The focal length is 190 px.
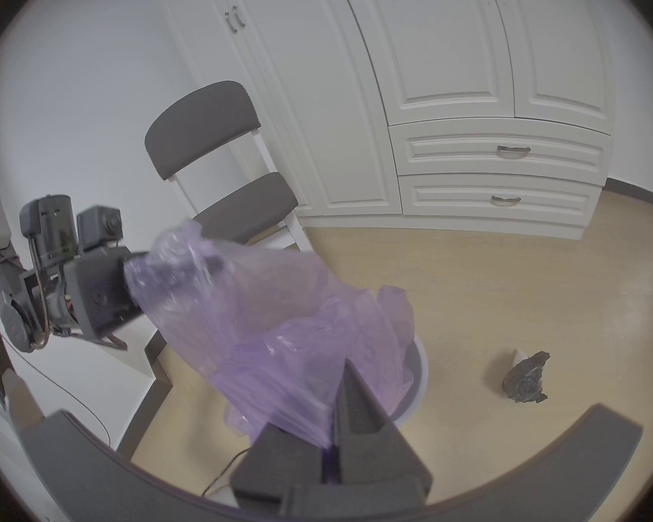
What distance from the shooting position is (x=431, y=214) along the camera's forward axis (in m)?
0.720

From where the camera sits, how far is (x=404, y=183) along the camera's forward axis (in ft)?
2.207

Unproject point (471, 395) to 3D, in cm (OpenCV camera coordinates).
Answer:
(34.8, 32.5, 34.2)

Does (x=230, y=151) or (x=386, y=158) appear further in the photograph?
(x=230, y=151)

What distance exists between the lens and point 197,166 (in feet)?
3.049

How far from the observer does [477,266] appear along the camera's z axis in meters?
0.577

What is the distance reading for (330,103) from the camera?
21.83 inches

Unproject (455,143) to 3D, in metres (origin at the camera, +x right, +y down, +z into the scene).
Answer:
(0.402, -0.363, 0.479)

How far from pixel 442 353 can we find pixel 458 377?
0.077 metres

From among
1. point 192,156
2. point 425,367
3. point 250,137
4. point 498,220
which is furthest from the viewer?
point 250,137

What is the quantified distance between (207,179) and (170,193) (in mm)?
242

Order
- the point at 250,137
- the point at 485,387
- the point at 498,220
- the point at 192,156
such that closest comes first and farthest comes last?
the point at 485,387 < the point at 192,156 < the point at 498,220 < the point at 250,137

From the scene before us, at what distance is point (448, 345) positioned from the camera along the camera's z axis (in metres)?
0.452

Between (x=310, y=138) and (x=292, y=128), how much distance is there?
8.9 centimetres

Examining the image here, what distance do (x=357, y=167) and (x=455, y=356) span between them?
2.339 ft

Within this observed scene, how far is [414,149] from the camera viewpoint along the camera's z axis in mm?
559

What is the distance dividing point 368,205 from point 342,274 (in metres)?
0.326

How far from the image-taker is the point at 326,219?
101.2 centimetres

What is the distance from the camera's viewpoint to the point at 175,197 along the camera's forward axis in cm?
85.9

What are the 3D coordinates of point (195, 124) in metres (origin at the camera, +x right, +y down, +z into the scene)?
(-0.410, -0.424, 0.454)

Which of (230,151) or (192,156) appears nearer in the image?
(192,156)

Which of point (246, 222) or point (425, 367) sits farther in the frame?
point (246, 222)

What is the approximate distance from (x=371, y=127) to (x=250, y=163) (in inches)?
25.63
